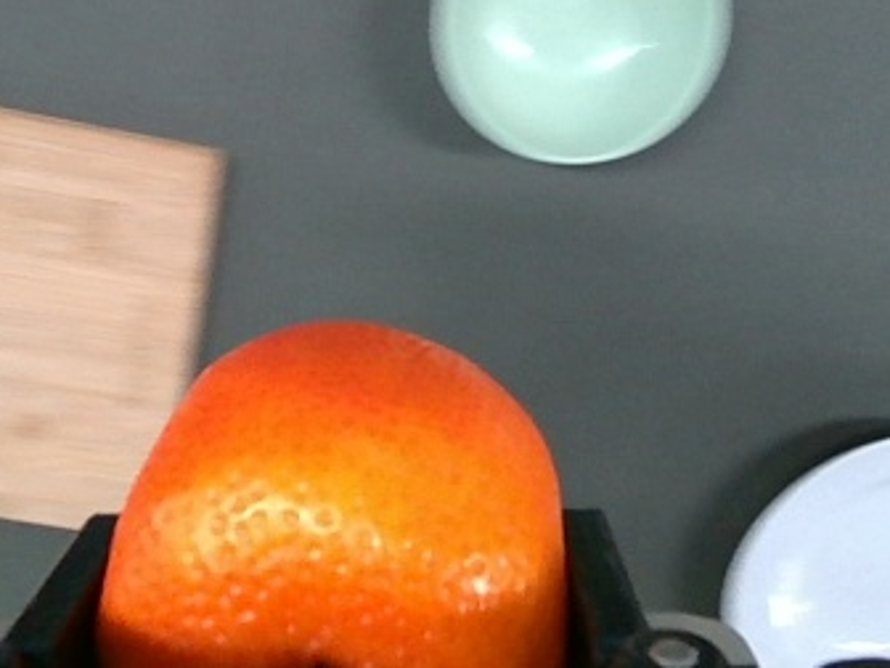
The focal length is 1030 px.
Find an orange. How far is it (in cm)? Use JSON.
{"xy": [332, 605], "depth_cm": 11.9}
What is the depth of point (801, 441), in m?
0.614
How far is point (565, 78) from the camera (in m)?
0.536
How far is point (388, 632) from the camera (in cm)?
11.9
